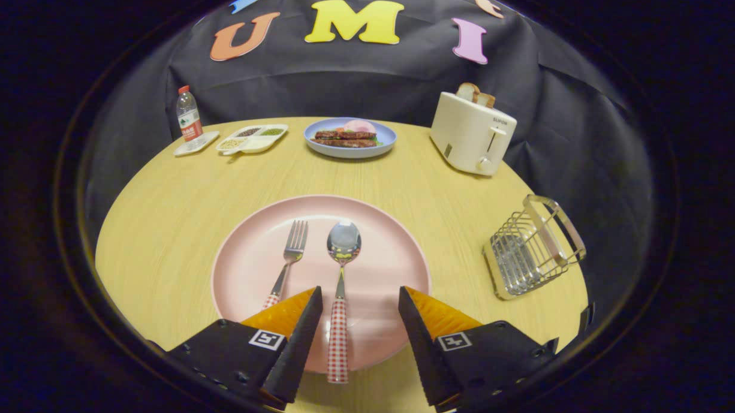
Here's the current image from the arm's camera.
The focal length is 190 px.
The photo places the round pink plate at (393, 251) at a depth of 20cm.
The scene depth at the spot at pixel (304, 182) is 29cm.
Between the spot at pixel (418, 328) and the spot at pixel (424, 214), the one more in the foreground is the spot at pixel (418, 328).
